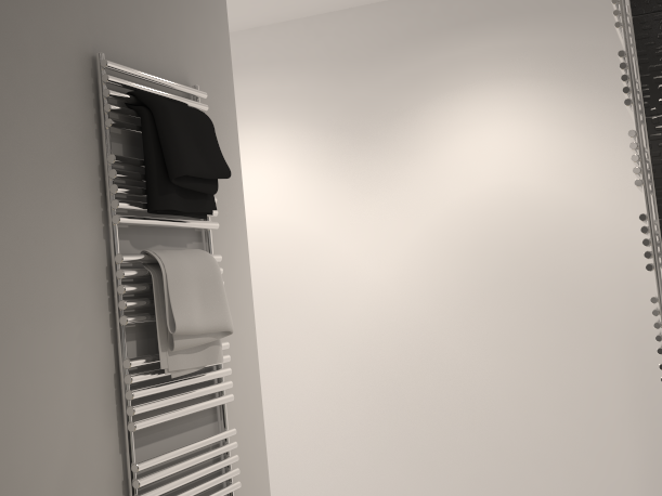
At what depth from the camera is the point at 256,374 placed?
2.84 meters

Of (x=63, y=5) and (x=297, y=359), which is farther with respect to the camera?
(x=297, y=359)

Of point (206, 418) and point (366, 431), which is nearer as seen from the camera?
point (206, 418)

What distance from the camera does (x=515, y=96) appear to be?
388 cm

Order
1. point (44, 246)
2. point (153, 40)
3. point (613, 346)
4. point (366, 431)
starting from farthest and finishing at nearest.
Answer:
point (366, 431) → point (613, 346) → point (153, 40) → point (44, 246)

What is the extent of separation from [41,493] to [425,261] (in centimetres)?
234

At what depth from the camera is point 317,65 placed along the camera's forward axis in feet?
13.8

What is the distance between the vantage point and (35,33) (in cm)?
204

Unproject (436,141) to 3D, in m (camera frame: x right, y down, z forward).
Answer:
(0.44, -0.45, 4.01)

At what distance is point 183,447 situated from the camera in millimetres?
2348

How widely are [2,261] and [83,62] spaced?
0.55 m

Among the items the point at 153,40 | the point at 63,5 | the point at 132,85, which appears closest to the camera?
the point at 63,5

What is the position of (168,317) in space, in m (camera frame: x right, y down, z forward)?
(-0.38, 0.16, 2.26)

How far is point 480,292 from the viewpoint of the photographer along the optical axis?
393 centimetres

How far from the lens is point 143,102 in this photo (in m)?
2.29

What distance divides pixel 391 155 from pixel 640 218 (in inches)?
63.2

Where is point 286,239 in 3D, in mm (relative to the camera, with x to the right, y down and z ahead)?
(-195, -37, 4253)

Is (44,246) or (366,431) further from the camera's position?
(366,431)

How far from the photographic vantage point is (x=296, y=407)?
4.23 meters

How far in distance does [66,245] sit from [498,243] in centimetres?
222

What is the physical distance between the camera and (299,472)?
13.8 ft

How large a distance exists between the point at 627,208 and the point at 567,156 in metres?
0.31

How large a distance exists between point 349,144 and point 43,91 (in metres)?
2.22
